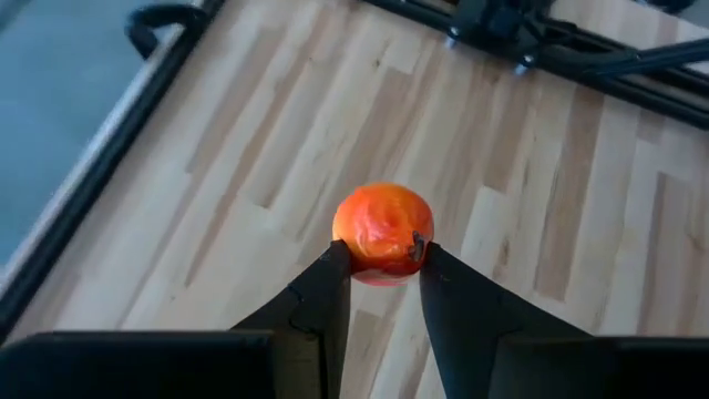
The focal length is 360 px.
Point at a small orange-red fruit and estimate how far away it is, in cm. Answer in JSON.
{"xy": [383, 232], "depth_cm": 9.9}
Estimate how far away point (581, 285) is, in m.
0.420
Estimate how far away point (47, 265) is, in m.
0.375
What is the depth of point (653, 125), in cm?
49.2
